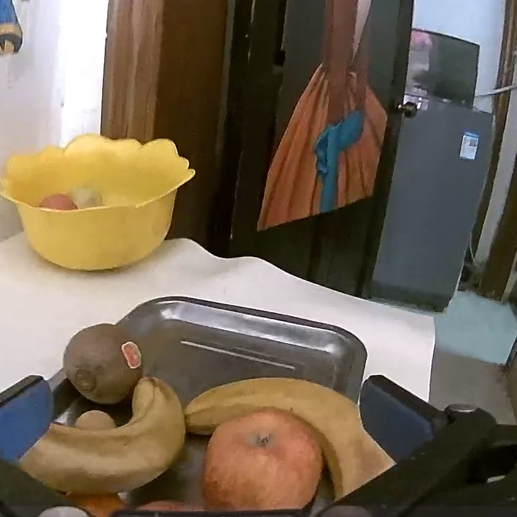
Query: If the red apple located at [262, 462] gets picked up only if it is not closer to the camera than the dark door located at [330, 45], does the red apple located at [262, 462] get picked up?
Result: no
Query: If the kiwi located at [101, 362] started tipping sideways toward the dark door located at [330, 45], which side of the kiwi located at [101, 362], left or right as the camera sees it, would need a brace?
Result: right
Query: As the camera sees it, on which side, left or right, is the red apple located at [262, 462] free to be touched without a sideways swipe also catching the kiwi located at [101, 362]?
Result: right
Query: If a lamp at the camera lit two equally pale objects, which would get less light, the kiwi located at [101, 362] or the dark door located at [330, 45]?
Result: the dark door
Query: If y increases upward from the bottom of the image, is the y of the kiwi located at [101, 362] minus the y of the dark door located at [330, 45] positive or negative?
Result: negative
